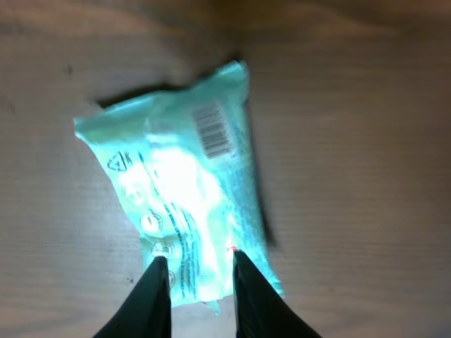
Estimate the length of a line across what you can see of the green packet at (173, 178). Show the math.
Physical size ≈ 11.6 cm
Endpoints: (160, 91), (192, 303)
Size in pixels = √((192 - 160)² + (303 - 91)²) = 214 px
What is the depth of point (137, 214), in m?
0.16
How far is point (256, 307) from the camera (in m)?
0.06
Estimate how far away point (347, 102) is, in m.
0.16
